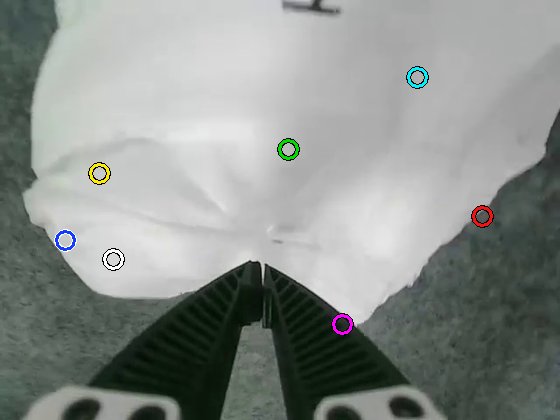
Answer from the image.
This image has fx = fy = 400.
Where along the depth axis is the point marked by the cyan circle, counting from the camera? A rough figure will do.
Close to 16 cm.

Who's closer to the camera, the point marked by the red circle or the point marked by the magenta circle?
The point marked by the magenta circle is nearer.

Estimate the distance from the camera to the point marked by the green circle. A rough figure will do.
The point marked by the green circle sits about 16 cm away.

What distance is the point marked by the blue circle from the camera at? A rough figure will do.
15 cm.

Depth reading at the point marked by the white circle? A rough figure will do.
Close to 16 cm.

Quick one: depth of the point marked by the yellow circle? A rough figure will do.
About 15 cm from the camera.

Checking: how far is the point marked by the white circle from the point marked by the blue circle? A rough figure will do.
Roughly 2 cm in a straight line.

